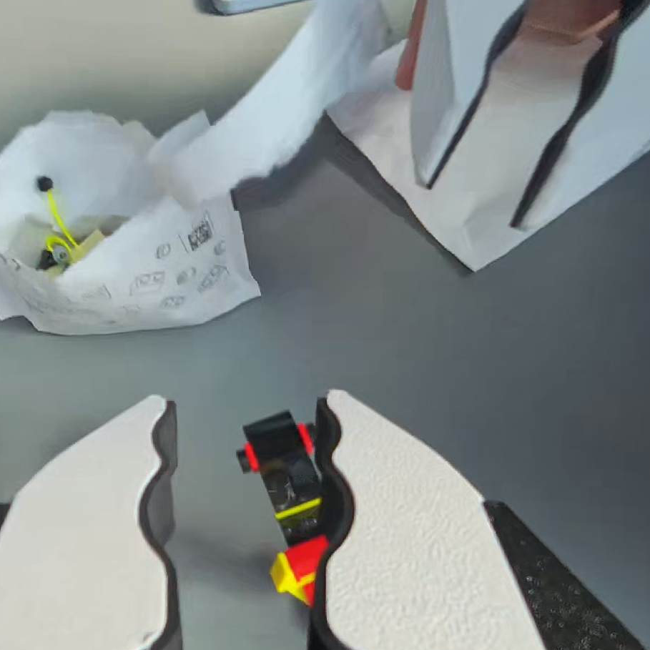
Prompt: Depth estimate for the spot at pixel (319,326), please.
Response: 29.3 centimeters

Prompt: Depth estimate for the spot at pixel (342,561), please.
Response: 7.8 centimeters

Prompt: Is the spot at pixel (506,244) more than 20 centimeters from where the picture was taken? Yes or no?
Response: Yes

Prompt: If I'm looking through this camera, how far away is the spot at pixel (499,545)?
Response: 8.4 centimeters

